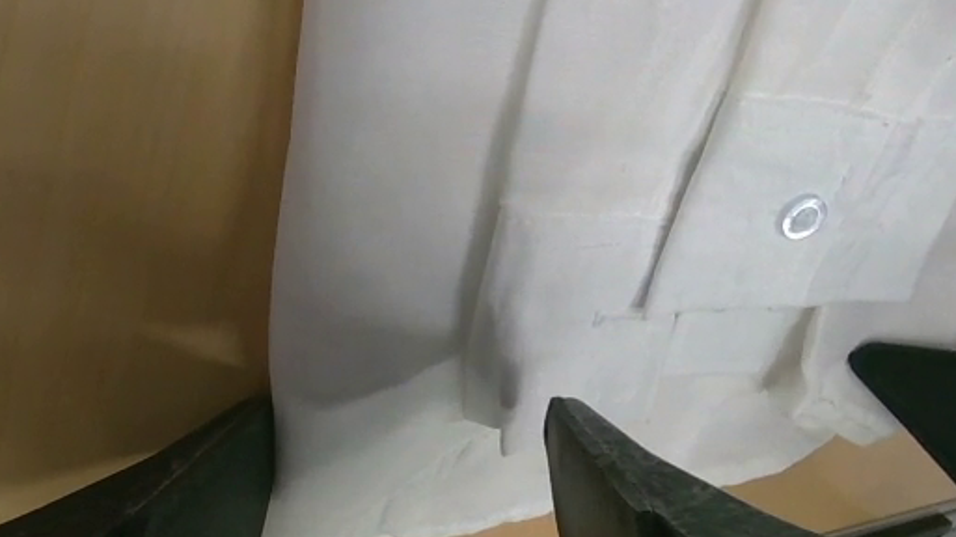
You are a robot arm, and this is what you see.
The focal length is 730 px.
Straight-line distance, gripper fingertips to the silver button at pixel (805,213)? 0.108 metres in a straight line.
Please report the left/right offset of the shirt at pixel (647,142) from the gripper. Should be 0.047 metres to the right.
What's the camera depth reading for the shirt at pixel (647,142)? Looks like 0.139 metres.
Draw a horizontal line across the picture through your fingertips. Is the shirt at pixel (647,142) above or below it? The shirt at pixel (647,142) appears above the fingertips in the picture.
